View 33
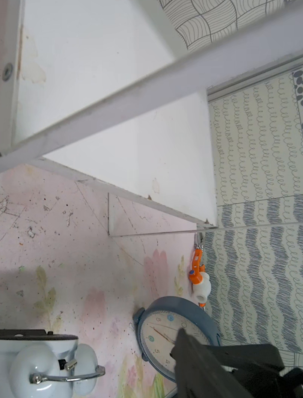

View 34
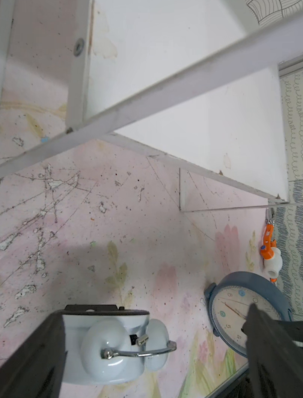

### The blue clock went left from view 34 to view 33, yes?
yes

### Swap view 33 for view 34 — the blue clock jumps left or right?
right

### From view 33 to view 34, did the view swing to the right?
no

